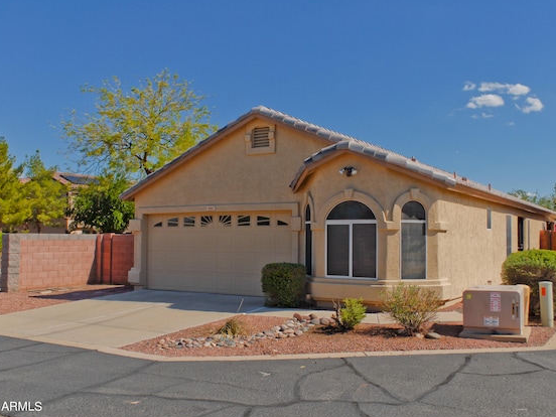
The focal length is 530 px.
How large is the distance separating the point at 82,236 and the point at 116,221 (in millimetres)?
10164

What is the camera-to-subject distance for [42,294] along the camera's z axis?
16.0m

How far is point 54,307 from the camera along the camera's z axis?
13340mm

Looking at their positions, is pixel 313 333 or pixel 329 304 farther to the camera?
pixel 329 304

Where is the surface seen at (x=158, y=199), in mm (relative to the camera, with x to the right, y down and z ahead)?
(-3755, -269, 16764)

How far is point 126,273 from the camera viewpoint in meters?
18.6

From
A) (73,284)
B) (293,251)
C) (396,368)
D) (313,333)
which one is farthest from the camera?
(73,284)

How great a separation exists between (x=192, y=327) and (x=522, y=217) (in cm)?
1365

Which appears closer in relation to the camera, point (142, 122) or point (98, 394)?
point (98, 394)

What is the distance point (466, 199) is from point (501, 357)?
647 cm

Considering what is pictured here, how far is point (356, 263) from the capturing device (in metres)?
11.8

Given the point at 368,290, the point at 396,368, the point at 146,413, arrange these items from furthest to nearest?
the point at 368,290 > the point at 396,368 > the point at 146,413

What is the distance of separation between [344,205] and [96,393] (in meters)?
7.17

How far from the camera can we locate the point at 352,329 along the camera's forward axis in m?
9.64

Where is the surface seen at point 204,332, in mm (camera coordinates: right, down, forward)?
(-1350, 2302, 9820)

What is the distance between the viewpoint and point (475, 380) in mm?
6464

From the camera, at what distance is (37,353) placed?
27.9 ft

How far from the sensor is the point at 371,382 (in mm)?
6502

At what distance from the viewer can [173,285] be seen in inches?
645

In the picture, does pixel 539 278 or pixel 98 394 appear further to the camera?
pixel 539 278

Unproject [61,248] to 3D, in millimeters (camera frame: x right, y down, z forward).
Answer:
(-7258, 1338, 17977)

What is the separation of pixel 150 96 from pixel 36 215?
19428 millimetres

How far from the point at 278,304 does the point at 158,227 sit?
6.14m
